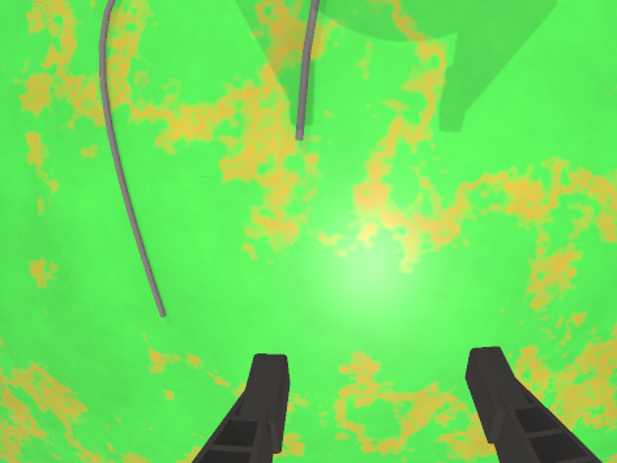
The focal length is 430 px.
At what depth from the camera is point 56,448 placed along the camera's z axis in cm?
33.6

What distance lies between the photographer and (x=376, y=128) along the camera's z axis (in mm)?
190

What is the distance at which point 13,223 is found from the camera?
0.784ft

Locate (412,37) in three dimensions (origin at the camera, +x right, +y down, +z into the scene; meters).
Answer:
(0.045, -0.087, 0.172)

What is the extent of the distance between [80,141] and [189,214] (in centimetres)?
7.7

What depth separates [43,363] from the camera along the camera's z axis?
0.286 metres

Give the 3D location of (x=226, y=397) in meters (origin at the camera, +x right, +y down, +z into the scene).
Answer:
(-0.056, 0.110, 0.266)

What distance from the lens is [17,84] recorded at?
203 millimetres

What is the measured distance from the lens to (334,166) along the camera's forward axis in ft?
0.653

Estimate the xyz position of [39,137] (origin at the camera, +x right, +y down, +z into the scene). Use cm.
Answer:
(-15.9, -5.6, 21.4)

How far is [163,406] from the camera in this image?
11.01 inches

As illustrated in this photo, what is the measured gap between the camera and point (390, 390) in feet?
0.806

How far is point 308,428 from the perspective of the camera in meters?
0.268
